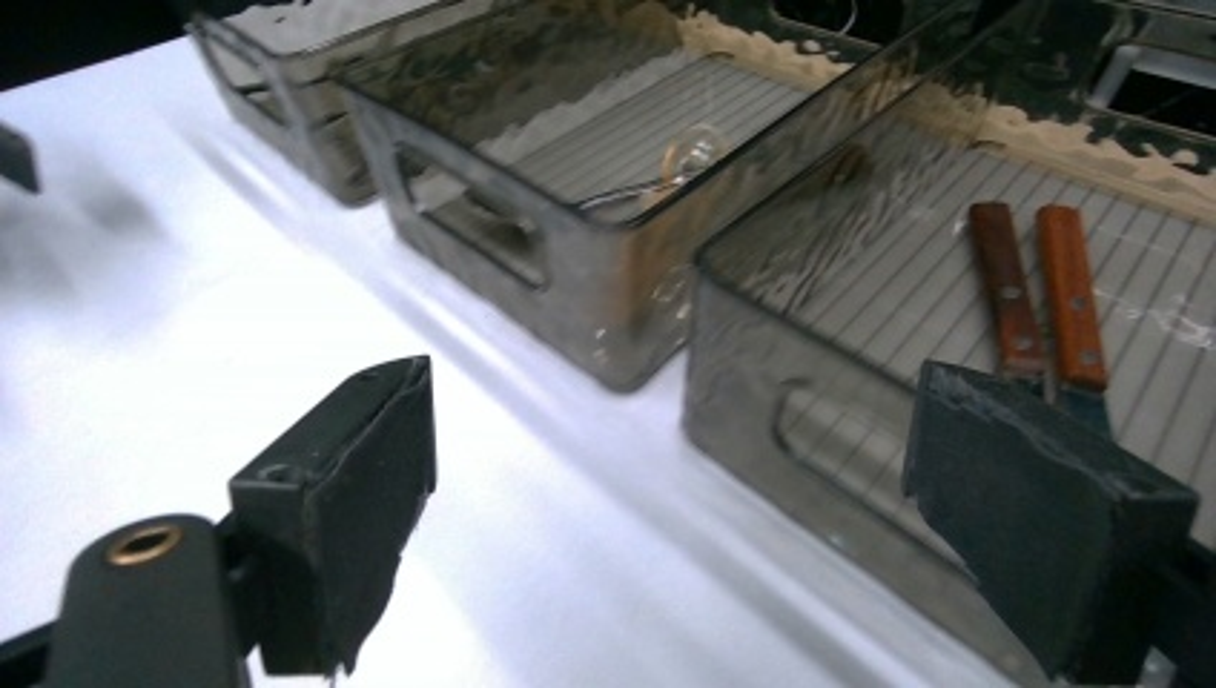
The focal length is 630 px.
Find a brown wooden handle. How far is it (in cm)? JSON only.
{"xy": [1062, 230], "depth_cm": 25.3}
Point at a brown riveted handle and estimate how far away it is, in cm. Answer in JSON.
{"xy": [993, 239], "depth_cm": 25.6}
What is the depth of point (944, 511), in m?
0.087
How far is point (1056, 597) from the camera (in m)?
0.067
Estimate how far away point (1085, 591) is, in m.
0.063
